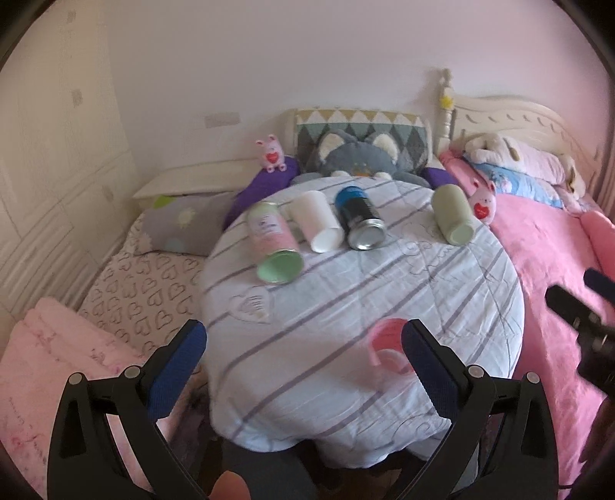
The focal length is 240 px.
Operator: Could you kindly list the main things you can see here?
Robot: Cylindrical cups or cans, striped cover, plush toys, pillows, bedding, headboard, gripper fingers
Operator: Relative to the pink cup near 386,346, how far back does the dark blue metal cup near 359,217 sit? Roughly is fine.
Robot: 16 centimetres
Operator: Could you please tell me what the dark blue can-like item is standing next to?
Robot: The white cup-like item
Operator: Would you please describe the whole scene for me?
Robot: The photo shows a bedroom with pink bedding, pale furniture and several soft toys. In the middle is a rounded surface with a striped white cover, holding a handful of colourful cylindrical items. Dark gripper fingers reach in from the bottom of the view.
